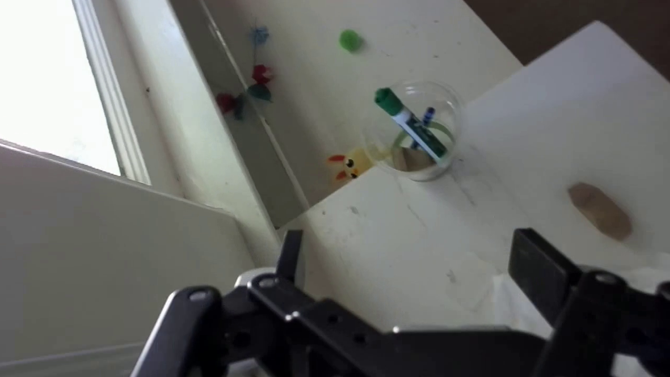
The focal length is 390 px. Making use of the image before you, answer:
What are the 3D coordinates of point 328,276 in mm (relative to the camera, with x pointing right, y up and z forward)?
(-7, -103, 452)

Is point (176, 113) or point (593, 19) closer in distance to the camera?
point (176, 113)

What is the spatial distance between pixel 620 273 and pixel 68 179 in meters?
0.452

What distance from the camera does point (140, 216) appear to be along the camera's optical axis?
293 millimetres

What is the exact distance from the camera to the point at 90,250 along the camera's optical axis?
23.0 cm

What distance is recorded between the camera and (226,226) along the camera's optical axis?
399 millimetres

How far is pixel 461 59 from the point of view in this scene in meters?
0.687

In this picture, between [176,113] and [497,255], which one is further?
[176,113]

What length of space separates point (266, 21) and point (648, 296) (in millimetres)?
894

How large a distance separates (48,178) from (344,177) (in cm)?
50.4

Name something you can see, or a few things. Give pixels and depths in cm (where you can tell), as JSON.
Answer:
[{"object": "marker", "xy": [414, 128], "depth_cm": 37.9}, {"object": "cup", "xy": [447, 100]}]

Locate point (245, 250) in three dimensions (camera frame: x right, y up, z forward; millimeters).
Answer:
(-95, -65, 406)

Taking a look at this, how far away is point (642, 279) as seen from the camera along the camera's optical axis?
1.125 feet

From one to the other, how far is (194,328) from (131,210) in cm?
22.7

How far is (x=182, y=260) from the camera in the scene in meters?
0.303

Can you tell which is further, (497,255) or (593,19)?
(593,19)

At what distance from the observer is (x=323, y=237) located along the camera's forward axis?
0.466 meters

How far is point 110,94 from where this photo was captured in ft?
1.576
